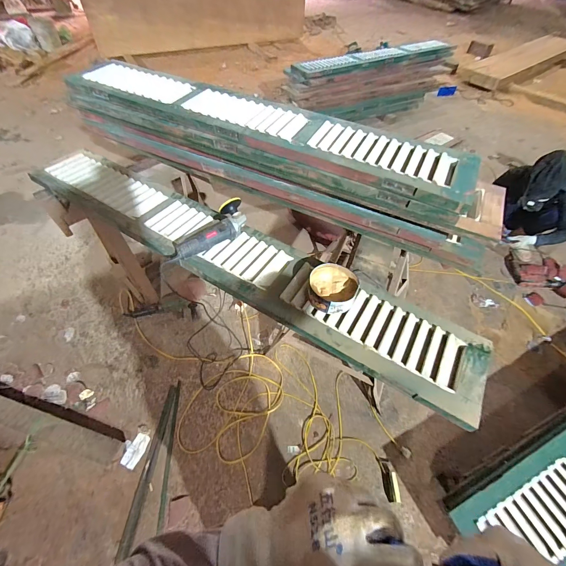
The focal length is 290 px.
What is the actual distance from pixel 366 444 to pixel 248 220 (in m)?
1.640

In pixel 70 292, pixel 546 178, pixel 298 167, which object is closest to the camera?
pixel 298 167

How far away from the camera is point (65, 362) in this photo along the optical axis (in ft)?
5.161

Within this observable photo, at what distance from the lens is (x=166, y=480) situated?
126.7 centimetres

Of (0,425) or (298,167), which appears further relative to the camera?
(0,425)

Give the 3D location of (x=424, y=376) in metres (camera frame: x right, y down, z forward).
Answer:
(0.383, 0.251, 0.795)

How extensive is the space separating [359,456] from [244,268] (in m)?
1.014

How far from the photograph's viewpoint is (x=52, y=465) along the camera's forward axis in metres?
1.262

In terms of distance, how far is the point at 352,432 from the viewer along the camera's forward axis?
1395mm

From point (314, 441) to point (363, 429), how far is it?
9.71 inches

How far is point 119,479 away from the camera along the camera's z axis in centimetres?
126.7

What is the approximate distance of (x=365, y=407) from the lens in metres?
1.468

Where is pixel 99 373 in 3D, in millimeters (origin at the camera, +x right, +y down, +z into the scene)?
(-958, 474, 1542)

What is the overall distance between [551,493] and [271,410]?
109.8 centimetres

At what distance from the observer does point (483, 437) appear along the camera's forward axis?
1.426 metres

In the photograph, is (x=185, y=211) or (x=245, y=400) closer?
(x=185, y=211)

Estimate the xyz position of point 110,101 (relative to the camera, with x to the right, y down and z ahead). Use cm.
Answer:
(-73.4, -77.0, 125.3)

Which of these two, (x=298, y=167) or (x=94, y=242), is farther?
(x=94, y=242)

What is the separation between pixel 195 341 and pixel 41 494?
33.94 inches

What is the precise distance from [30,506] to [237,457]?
83.6 cm

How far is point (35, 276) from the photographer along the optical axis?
75.84 inches

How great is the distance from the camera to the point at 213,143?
111.3 centimetres

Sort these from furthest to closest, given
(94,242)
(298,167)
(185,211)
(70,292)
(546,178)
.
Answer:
(94,242) → (70,292) → (546,178) → (185,211) → (298,167)
